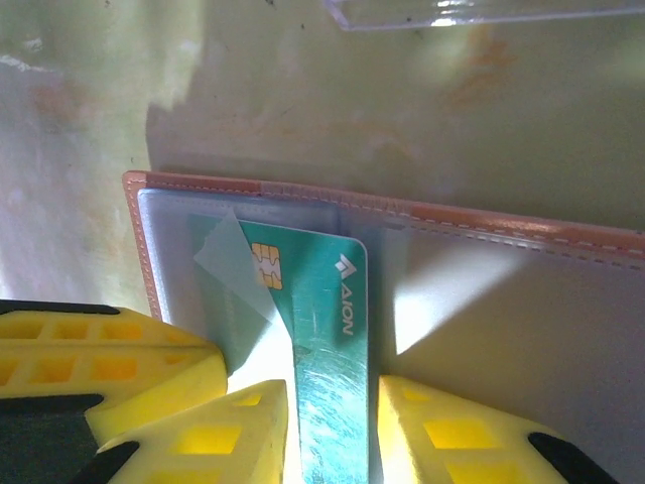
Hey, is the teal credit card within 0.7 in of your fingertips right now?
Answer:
No.
